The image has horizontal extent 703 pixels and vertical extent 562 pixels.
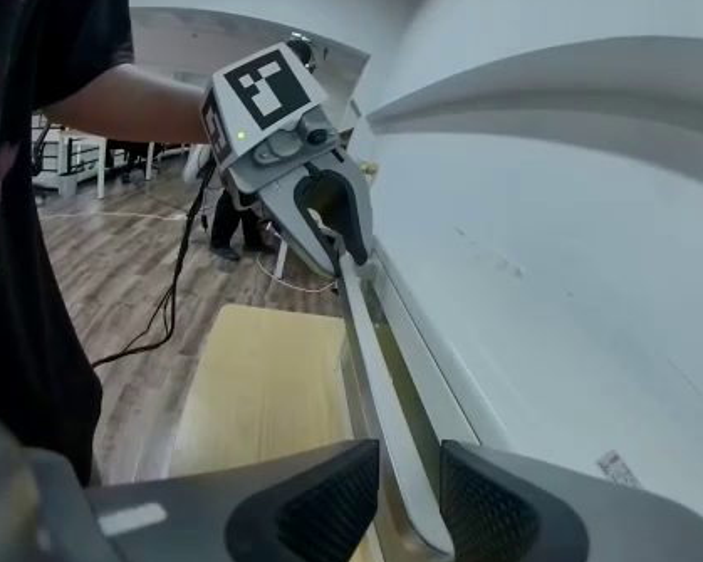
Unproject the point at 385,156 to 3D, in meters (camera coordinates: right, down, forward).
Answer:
(0.235, -0.999, 1.975)

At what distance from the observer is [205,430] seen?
0.991 ft

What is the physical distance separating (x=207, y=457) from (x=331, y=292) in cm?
193.8

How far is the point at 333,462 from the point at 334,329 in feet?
1.599

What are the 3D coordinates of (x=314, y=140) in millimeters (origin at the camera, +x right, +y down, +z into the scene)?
(-34, -119, 212)

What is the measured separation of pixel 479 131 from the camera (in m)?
0.797

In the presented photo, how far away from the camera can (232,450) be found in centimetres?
28.6

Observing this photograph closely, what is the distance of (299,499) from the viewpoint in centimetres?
5.2

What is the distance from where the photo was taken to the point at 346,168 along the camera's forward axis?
0.800ft

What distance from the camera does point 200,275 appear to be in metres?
1.858

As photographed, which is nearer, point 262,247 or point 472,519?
point 472,519

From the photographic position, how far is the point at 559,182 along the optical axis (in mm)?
443

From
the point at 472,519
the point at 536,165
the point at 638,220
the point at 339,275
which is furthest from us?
the point at 536,165

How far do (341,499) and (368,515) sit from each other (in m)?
0.027

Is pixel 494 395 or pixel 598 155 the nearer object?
pixel 494 395

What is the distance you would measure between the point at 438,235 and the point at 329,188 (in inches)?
29.52

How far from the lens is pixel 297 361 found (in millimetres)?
458

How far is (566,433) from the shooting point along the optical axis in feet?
0.283

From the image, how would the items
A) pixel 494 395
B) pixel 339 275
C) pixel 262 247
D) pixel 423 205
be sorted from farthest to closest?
pixel 262 247, pixel 423 205, pixel 339 275, pixel 494 395

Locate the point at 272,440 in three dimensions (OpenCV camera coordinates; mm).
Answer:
(-119, 213, 313)

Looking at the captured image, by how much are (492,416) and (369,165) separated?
2202mm

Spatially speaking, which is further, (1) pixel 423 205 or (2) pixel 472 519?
(1) pixel 423 205

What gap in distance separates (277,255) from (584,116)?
2.426m
